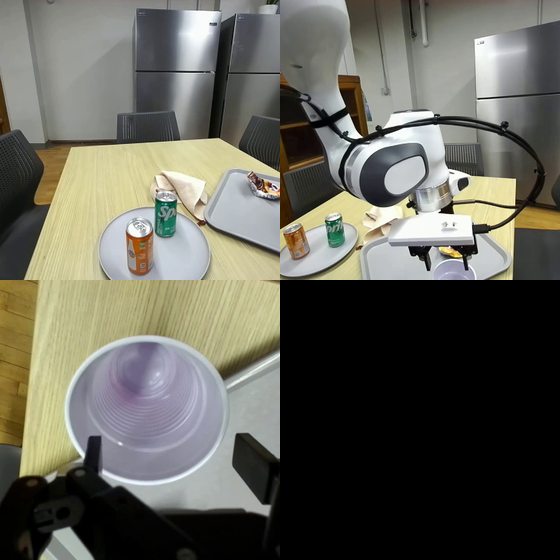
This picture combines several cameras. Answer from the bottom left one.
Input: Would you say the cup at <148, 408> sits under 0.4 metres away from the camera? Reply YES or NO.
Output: YES.
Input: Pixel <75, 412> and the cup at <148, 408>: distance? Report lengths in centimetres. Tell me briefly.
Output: The cup at <148, 408> lies at a distance from pixel <75, 412> of about 9.3 centimetres.
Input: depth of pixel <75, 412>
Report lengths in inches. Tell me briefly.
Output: Pixel <75, 412> appears at a camera distance of 6.7 inches.
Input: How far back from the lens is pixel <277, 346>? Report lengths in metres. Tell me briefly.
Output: The depth of pixel <277, 346> is 0.261 metres.
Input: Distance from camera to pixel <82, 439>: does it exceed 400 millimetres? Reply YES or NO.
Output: NO.
